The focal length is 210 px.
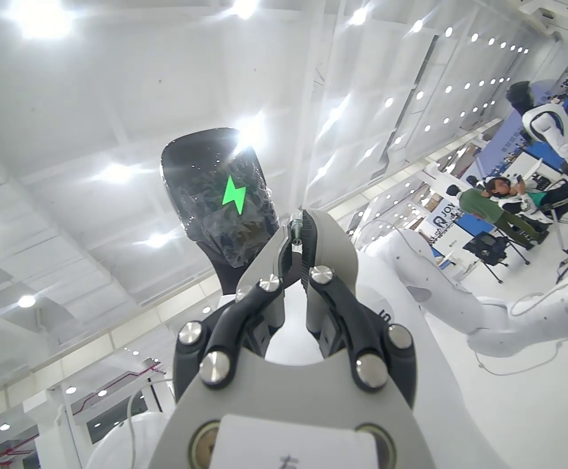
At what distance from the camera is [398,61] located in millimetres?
4001

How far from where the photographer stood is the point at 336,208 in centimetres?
607.4

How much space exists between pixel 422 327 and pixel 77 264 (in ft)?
14.302

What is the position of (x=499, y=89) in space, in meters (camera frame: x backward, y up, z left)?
(-5.941, 4.035, -6.148)

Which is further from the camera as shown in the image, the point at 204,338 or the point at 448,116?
the point at 448,116

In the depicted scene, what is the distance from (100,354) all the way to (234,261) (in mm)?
5324

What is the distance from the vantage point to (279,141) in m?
3.845

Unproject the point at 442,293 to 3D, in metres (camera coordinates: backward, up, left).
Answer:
(-0.416, -0.135, -0.296)

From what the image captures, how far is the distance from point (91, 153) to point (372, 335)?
3.546 metres

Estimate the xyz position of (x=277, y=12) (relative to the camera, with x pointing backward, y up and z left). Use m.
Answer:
(-2.560, 2.709, 0.206)

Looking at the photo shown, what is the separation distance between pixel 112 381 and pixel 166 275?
105.45 inches

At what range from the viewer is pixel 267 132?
141.45 inches

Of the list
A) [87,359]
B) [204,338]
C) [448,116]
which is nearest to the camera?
[204,338]

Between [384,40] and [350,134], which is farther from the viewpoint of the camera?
[350,134]

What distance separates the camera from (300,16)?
271.3 centimetres

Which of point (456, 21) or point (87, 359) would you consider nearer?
point (87, 359)

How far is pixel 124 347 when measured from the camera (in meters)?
3.714

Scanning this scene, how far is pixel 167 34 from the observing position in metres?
2.151

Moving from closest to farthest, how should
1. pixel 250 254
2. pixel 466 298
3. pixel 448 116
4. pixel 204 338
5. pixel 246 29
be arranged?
pixel 204 338
pixel 250 254
pixel 466 298
pixel 246 29
pixel 448 116

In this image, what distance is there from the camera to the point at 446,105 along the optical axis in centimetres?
554.7

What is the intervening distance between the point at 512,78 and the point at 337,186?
20.333 feet

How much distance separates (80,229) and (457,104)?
8891mm

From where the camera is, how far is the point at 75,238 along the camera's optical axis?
9.301ft
